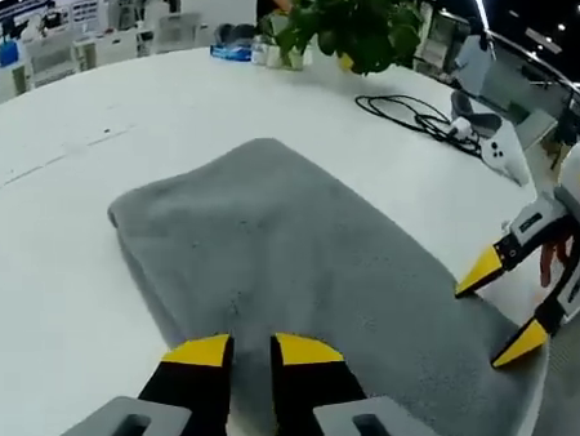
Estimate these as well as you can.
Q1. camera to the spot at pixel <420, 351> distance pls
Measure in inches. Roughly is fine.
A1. ~6 inches

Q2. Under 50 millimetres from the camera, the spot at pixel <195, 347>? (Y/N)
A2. N

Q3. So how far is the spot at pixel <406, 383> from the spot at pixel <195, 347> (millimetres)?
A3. ~122 millimetres

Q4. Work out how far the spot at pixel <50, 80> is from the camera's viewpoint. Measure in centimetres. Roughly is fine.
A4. ~137 centimetres

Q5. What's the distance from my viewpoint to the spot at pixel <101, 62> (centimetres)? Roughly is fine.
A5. ~169 centimetres

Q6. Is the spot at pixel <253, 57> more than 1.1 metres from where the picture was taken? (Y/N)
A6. N

